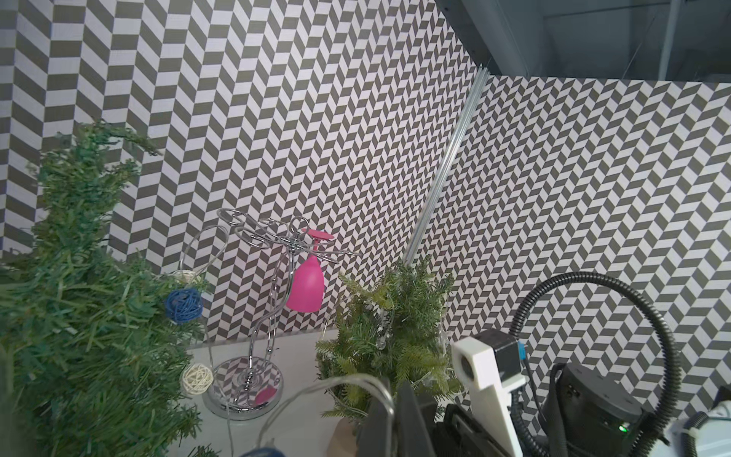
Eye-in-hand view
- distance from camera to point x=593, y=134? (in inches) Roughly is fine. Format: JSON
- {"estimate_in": 26}
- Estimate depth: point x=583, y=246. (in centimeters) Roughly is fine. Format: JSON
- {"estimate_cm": 64}
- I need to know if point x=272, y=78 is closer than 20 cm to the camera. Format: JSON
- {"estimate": false}
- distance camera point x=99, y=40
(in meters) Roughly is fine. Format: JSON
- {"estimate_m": 0.36}
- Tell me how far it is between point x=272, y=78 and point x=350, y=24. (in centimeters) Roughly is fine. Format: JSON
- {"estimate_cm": 21}
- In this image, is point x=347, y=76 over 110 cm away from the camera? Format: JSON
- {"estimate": false}
